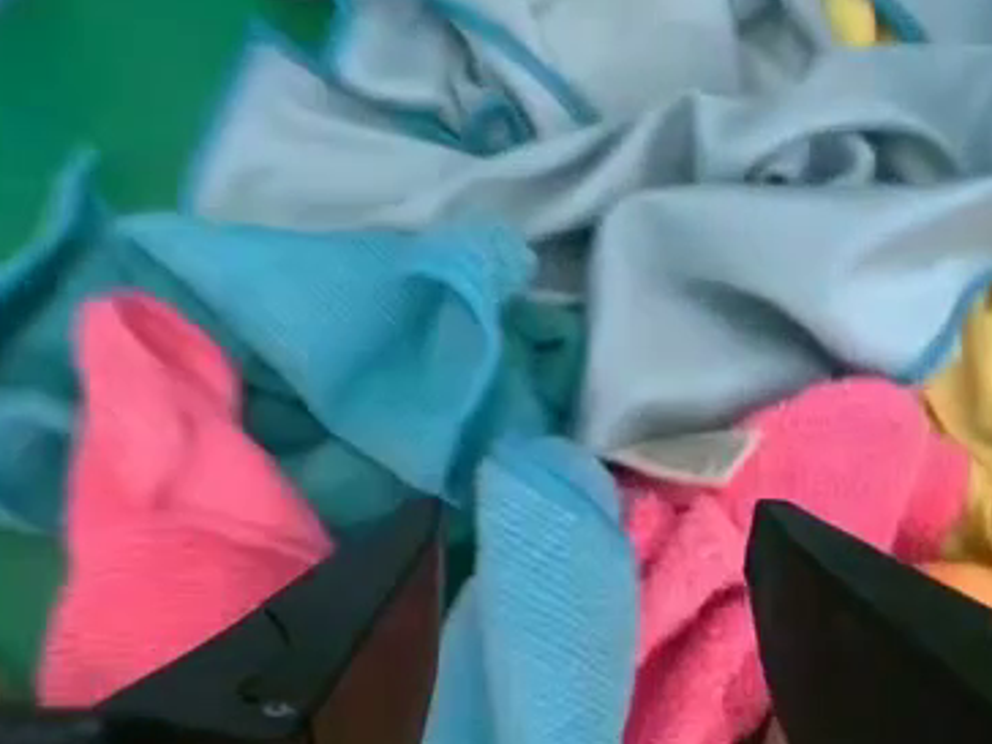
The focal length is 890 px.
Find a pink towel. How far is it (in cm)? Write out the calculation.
Position in the image: (194, 527)
Opposite edges: (69, 497), (321, 524)
Apparent span = sqrt((321 - 69)^2 + (524 - 497)^2) = 253 px
True span ≈ 6.0 cm
Depth = focal length * true span / apparent span = 890 * 6.0 / 253 = 21.1 cm
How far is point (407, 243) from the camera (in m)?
0.214
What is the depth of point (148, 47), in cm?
27.5
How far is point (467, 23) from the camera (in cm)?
27.4
